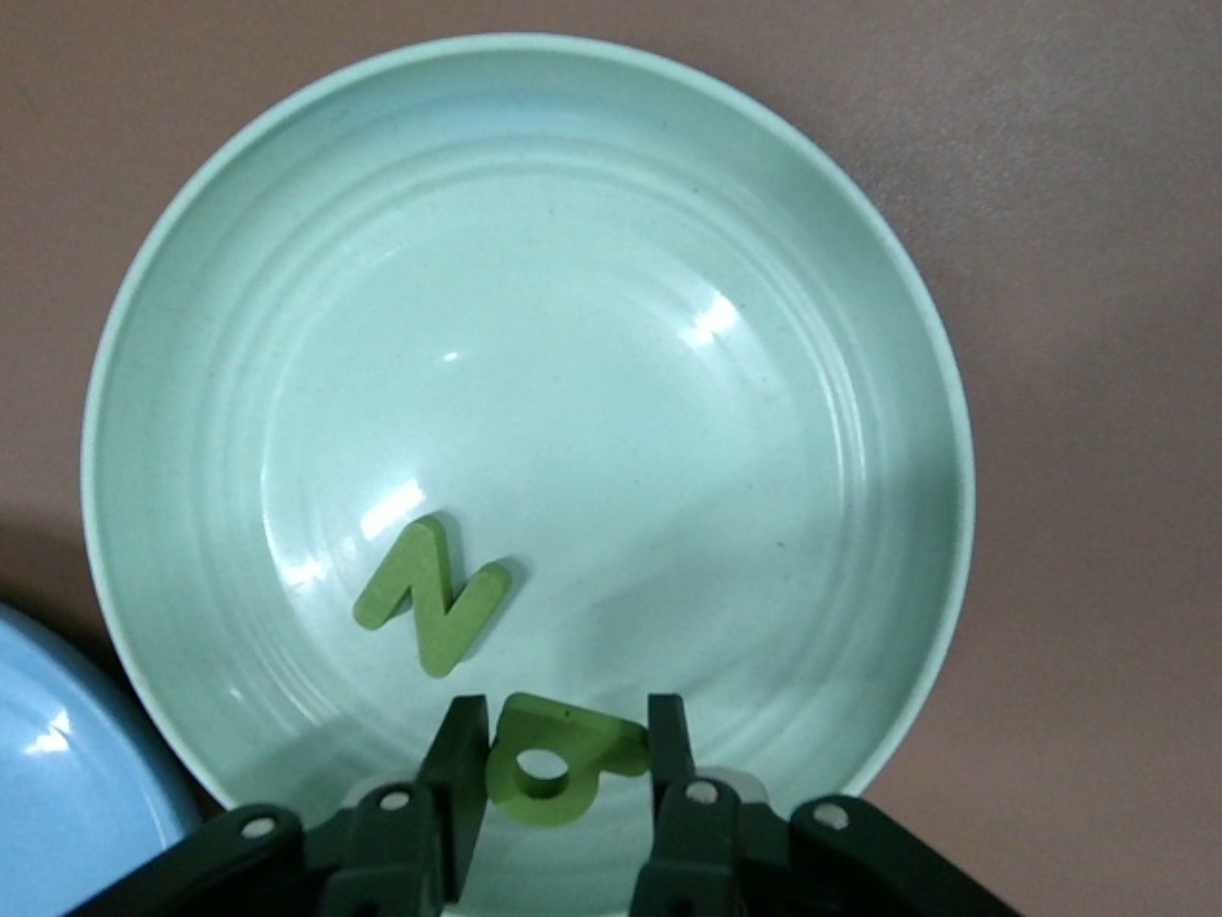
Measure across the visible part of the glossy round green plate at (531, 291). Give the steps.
Physical size ≈ 19.4 cm
Opposite edges: (85, 435), (965, 417)
Apparent size = √((965 - 85)² + (435 - 417)²) = 880 px
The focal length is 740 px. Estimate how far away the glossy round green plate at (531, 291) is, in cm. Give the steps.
Distance from the camera = focal length · physical size / apparent size = 740 · 19.4 / 880 = 16.3 cm
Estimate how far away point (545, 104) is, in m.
0.16
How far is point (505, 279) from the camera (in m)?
0.18
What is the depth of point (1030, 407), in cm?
17.7
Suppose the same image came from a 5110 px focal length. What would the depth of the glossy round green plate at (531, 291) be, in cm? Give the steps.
Distance from the camera = focal length · physical size / apparent size = 5110 · 19.4 / 880 = 112.7 cm
